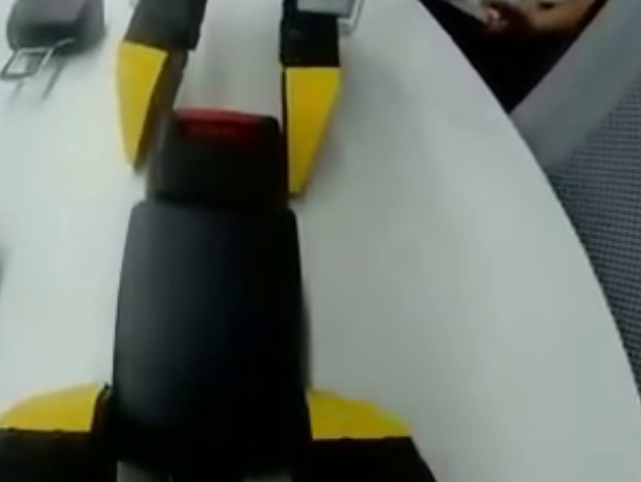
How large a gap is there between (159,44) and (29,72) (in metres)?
0.088

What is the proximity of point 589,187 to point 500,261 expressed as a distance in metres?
0.104

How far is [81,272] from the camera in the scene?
0.141m

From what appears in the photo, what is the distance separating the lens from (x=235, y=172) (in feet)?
0.492

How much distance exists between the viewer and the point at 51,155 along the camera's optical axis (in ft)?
0.539

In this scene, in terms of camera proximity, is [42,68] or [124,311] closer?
[124,311]

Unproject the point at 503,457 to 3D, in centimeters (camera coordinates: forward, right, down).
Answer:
(14.6, 7.0, 7.8)

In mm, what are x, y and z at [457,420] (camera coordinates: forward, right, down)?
(150, 51, 63)

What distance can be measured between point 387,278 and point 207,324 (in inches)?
3.40

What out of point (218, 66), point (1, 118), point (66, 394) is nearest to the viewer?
point (66, 394)

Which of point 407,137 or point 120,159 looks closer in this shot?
point 120,159

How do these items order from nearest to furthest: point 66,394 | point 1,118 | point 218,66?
1. point 66,394
2. point 1,118
3. point 218,66

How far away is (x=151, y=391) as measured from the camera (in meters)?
0.097

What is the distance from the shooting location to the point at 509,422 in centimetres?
15.4

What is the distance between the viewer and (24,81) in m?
0.186

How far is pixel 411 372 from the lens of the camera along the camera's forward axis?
0.156 m

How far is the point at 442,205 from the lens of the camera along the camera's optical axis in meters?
0.212

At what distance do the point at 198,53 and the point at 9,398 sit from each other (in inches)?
7.97

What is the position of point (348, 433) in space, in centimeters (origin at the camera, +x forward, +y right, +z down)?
(9.3, 0.8, 4.1)

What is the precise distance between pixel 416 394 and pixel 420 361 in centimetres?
1.3

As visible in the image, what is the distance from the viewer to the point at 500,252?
0.204 metres

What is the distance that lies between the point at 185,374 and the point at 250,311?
2.3 centimetres

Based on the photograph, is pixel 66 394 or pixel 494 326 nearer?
pixel 66 394
